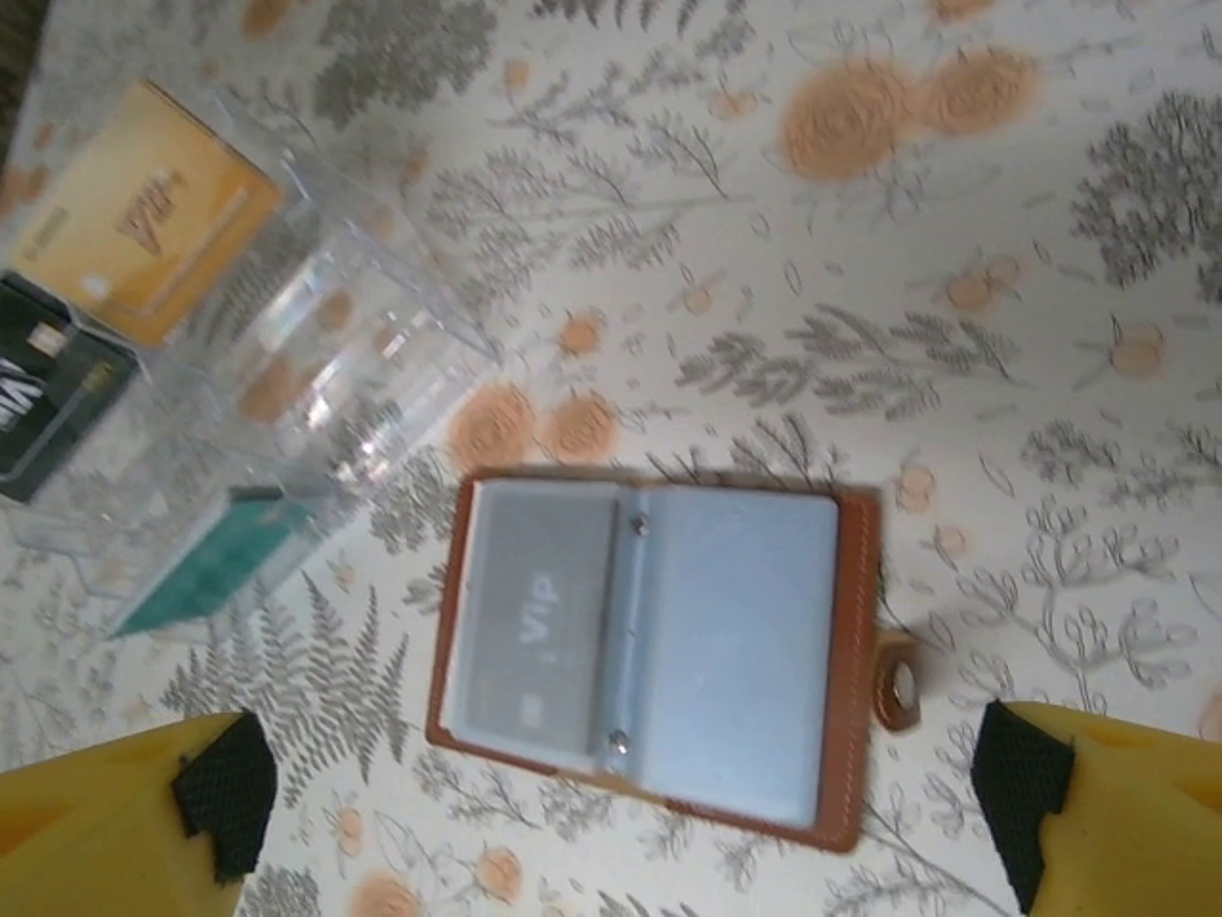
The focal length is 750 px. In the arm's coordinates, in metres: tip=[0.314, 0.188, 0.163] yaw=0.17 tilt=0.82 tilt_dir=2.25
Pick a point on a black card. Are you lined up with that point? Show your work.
Black card: pixel (48, 392)
Going straight down, the gripper lands at: (848, 686)
Gap right in the image ≈ -0.289 m
Gap up in the image ≈ 0.115 m
Image right, in the arm's axes = (cos(yaw), sin(yaw)) = (cos(0.17), sin(0.17)) = (0.986, 0.169)
Image up, in the arm's axes = (-sin(yaw), cos(yaw)) = (-0.169, 0.986)
Move = gap right × image right + gap up × image up = -0.289 × (0.986, 0.169) + 0.115 × (-0.169, 0.986) = (-0.304, 0.065) m
Target = tip + move = (0.314, 0.188) + (-0.304, 0.065) = (0.010, 0.253) m
Length of the move = √((-0.304)² + 0.065²) = 0.311 m
Lined up (within 0.02 m)? 0.311 ≥ 0.02, so no
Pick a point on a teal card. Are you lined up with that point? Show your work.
Teal card: pixel (220, 564)
Going straight down, the gripper lands at: (848, 686)
Gap right in the image ≈ -0.249 m
Gap up in the image ≈ 0.049 m
Image right, in the arm's axes = (cos(yaw), sin(yaw)) = (cos(0.17), sin(0.17)) = (0.986, 0.169)
Image up, in the arm's axes = (-sin(yaw), cos(yaw)) = (-0.169, 0.986)
Move = gap right × image right + gap up × image up = -0.249 × (0.986, 0.169) + 0.049 × (-0.169, 0.986) = (-0.254, 0.006) m
Target = tip + move = (0.314, 0.188) + (-0.254, 0.006) = (0.060, 0.194) m
Length of the move = √((-0.254)² + 0.006²) = 0.254 m
Lined up (within 0.02 m)? 0.254 ≥ 0.02, so no
